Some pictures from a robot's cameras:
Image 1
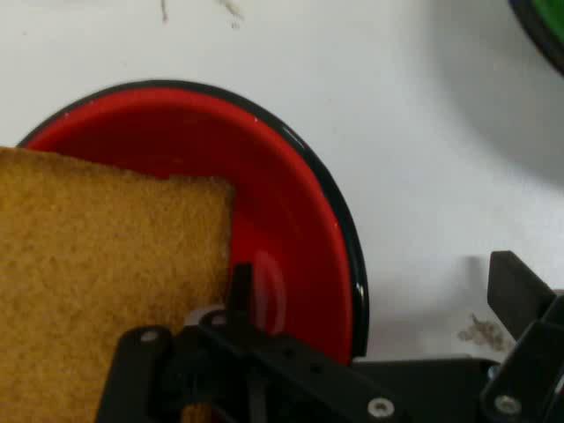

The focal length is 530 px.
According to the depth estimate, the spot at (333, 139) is 7.9 inches from the camera.
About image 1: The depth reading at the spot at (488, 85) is 7.5 inches.
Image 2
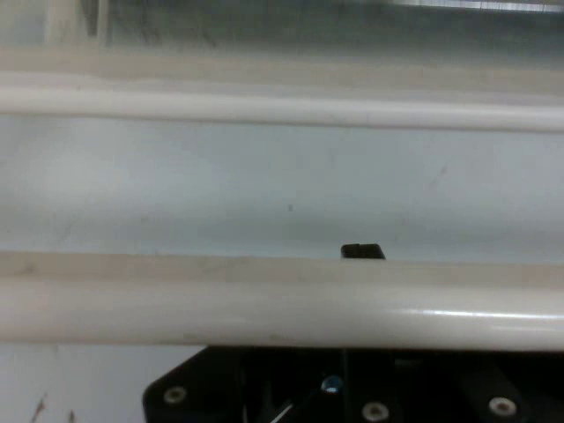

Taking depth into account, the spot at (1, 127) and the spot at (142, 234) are 3.3 inches apart.
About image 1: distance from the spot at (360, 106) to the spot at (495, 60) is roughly 2.0 inches
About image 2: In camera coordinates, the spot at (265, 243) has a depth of 10.3 inches.
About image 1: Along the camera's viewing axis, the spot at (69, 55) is 9.1 inches out.
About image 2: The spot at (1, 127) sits 10.0 inches from the camera.
